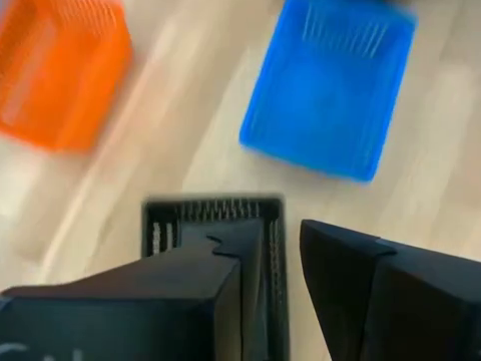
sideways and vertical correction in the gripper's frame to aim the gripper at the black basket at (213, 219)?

It's 45mm left and 84mm down in the gripper's frame.

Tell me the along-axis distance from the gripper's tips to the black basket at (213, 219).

The black basket at (213, 219) is 186mm ahead.

